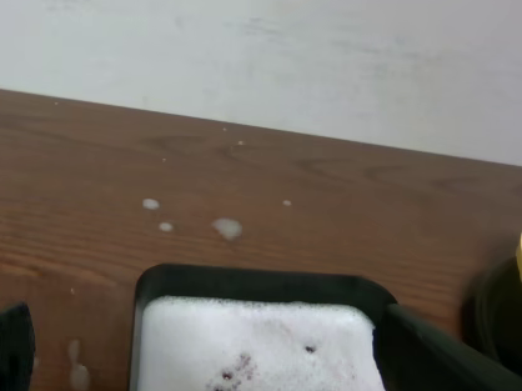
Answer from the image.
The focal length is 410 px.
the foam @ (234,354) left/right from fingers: Right 1.9 centimetres
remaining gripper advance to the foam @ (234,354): 11.7 centimetres
